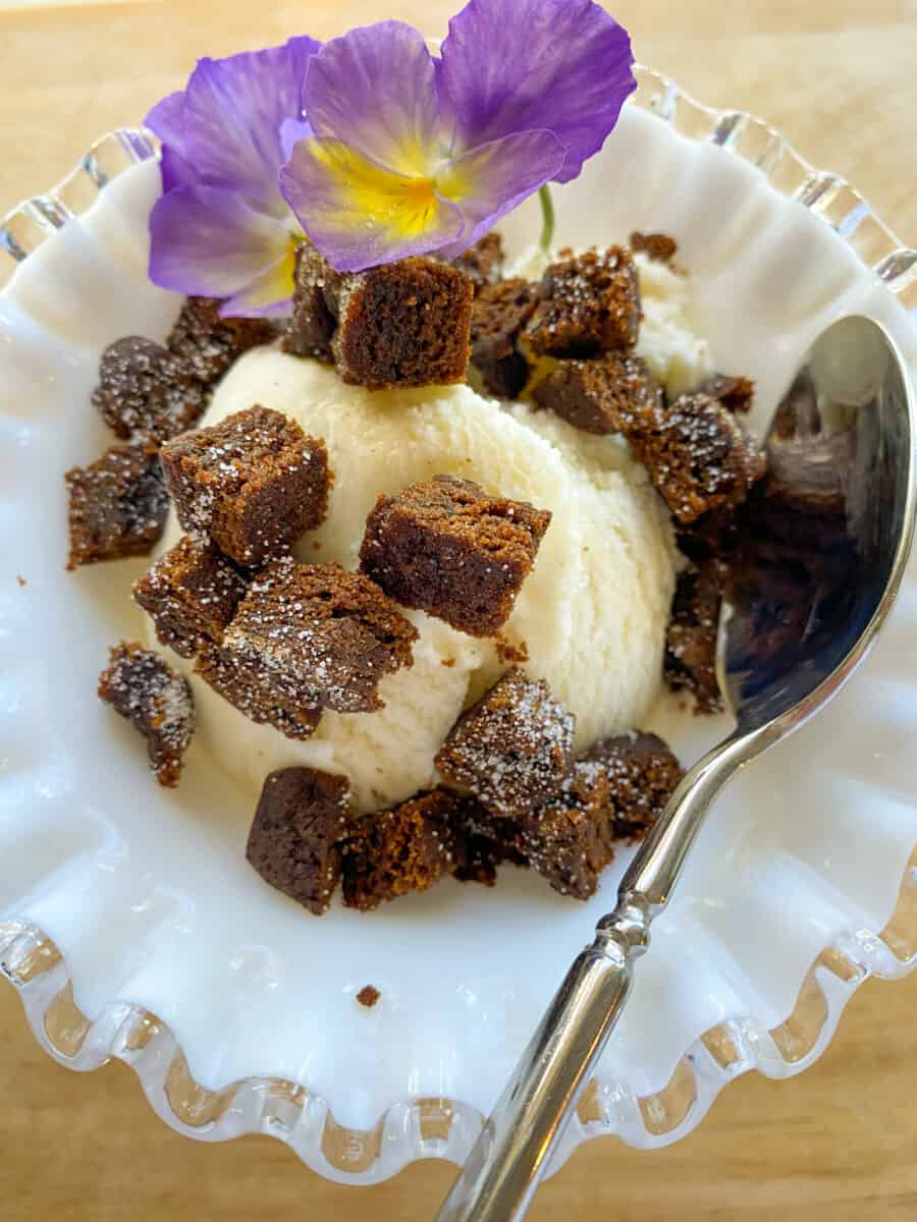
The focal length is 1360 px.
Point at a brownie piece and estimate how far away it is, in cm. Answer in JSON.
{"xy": [320, 636], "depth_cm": 15.0}
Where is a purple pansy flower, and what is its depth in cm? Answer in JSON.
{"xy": [231, 179], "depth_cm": 17.6}
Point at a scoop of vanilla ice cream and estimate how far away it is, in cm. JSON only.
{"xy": [554, 605], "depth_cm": 16.5}
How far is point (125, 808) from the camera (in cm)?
16.8
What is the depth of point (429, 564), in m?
0.152
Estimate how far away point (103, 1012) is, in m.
0.150
